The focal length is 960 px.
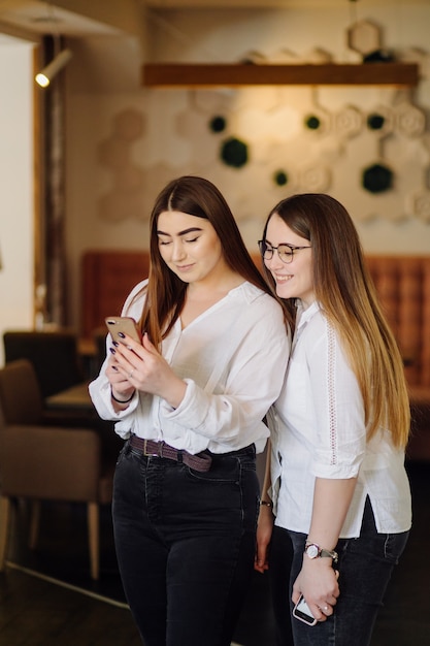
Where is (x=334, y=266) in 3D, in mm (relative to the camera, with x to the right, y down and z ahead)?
(236, -111, 1888)

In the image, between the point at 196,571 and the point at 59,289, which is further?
the point at 59,289

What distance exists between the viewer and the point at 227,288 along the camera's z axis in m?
2.14

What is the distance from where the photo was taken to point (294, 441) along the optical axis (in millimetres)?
1946

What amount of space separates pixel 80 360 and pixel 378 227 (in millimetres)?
2581

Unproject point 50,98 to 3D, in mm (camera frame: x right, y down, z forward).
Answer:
(-1233, -1676, 7137)

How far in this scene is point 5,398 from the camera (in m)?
4.39

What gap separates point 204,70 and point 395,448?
4.98 metres

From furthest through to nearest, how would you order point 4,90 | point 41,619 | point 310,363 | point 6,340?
point 4,90, point 6,340, point 41,619, point 310,363

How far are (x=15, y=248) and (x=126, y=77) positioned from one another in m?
1.58

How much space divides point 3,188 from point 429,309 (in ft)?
10.7

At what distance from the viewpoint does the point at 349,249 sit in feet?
6.16

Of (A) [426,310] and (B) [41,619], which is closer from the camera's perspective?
(B) [41,619]

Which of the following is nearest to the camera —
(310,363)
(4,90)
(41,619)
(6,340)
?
(310,363)

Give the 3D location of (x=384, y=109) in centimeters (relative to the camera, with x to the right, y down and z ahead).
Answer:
(127, -160, 718)

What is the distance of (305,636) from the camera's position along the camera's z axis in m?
1.85

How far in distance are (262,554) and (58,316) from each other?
214 inches

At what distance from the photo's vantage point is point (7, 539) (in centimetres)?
441

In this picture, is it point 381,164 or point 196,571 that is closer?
point 196,571

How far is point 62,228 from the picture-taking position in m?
7.25

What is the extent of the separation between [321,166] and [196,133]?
1021 mm

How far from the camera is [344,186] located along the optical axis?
730cm

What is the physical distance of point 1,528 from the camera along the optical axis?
440cm
